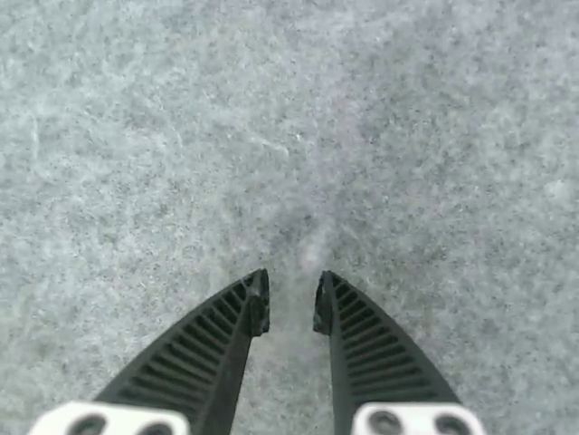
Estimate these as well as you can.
Operator: What's the as-the-crow-flies distance from the point at (309,301) to the point at (278,364)? Answer in cm. Just the number.
Robot: 2.5
Operator: how far away is the point at (518,246) from the point at (178,101)
Answer in cm. Just the number.
Robot: 14.1
Operator: Which is farther away in this picture, the point at (178,101) or the point at (433,379)?
Robot: point at (178,101)
Operator: Tell me the distance from the camera to the point at (396,271). Answer in cm. Just the number.
Robot: 15.0
Operator: Let me know the depth of the point at (309,301). Answer in cm. Just the number.
Robot: 15.1
Operator: Camera-to-point at (278,364) range? Answer in cm. Just the number.
Robot: 14.8
